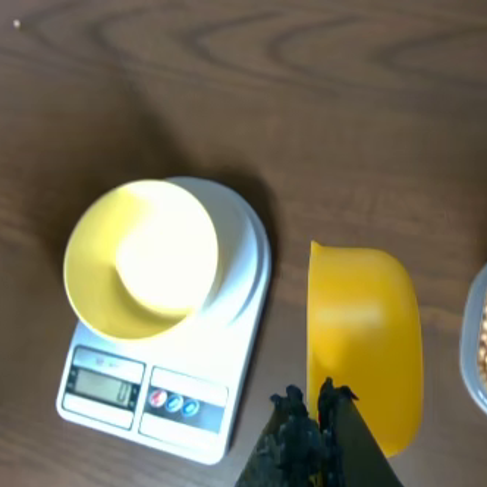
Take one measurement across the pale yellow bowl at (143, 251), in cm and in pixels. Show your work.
True size ≈ 11.3 cm
Edge pixels: (107, 194), (174, 327)
Apparent size = sqrt((174 - 107)^2 + (327 - 194)^2) = 149 px
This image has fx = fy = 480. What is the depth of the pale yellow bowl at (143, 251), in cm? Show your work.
Distance = focal length * true size / apparent size = 480 * 11.3 / 149 = 36.4 cm
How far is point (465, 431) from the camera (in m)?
0.355
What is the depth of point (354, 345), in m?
0.110
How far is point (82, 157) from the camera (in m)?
0.472
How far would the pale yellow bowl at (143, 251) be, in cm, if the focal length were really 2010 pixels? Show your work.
Distance = focal length * true size / apparent size = 2010 * 11.3 / 149 = 152.4 cm
